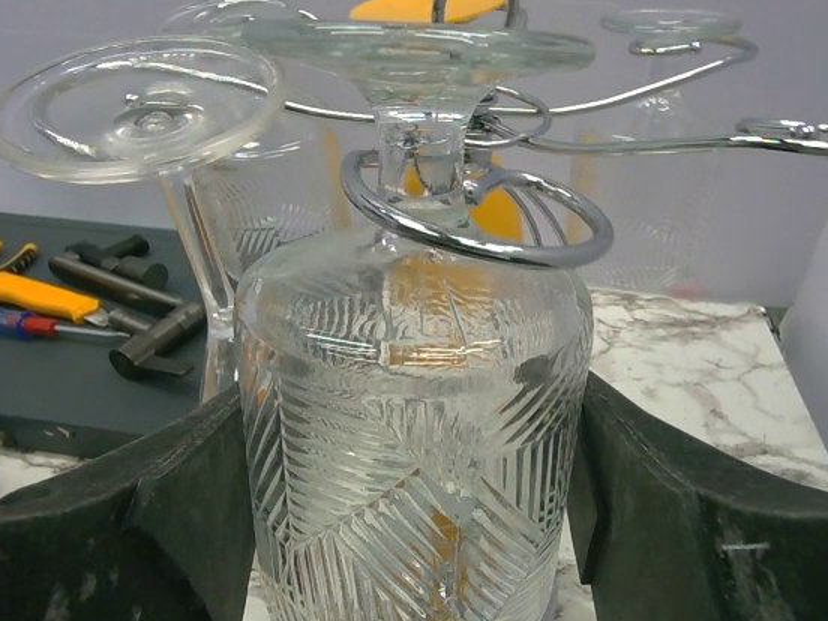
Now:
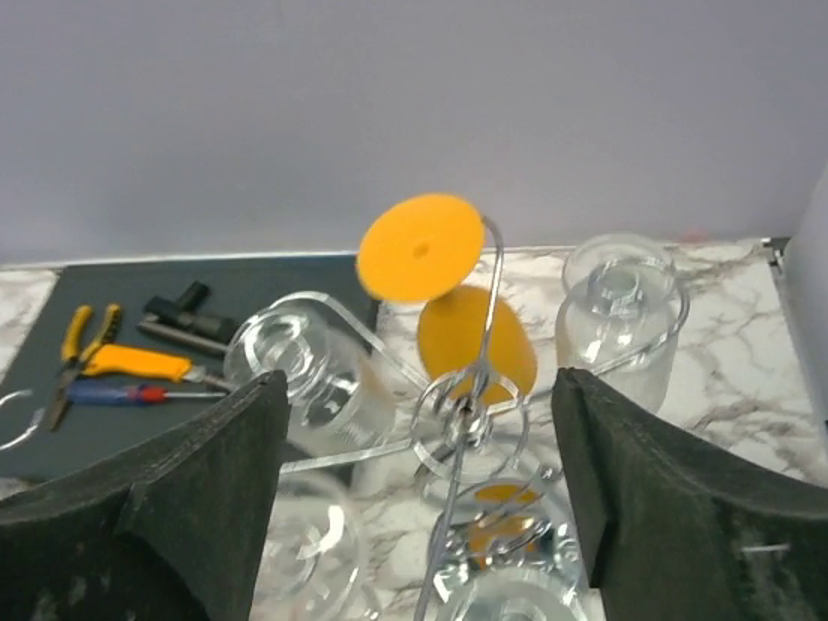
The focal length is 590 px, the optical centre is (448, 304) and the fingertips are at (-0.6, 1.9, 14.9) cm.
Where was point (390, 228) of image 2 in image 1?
[384, 4]
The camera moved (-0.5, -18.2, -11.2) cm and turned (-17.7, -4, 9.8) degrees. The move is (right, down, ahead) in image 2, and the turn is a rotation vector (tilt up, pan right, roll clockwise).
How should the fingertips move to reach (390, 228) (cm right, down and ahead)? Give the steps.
Match in image 1: (384, 4)
Lens distortion: small
Without the rotation = (384, 4) rotated by (17.7, 4, -9.8) degrees = (335, -256)
Disparity in y = -256 − 228 = -484 px
Pixels from centre = -256 − 304 = -560 px
Depth = (focal length × move down − pixels from centre × move ahead) / disparity = (590 × (-18.2) − (-560) × (-11.2)) / (-484) = (-10738 − 6272) / (-484) = -17010 / (-484) = 35.1 cm
Right of the camera = (x − centre x) × depth / focal length = (390 − 448) × 35.1 / 590 = -3.5 cm
Down from the camera = (y − centre y) × depth / focal length = (228 − 304) × 35.1 / 590 = -4.5 cm
Offset = (right, down, depth) − fingertips = (-3.5, -4.5, 35.1) − (-0.6, 1.9, 14.9) = (-2.9, -6.4, 20.2) cm
Between the fingers? no
